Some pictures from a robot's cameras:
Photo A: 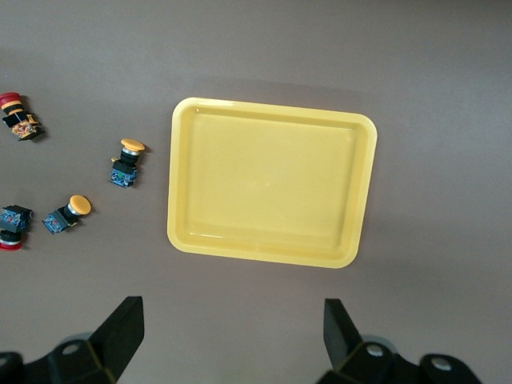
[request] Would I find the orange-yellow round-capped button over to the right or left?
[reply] left
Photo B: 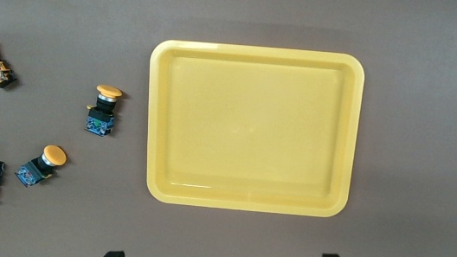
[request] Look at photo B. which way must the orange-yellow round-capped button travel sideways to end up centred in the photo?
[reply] right
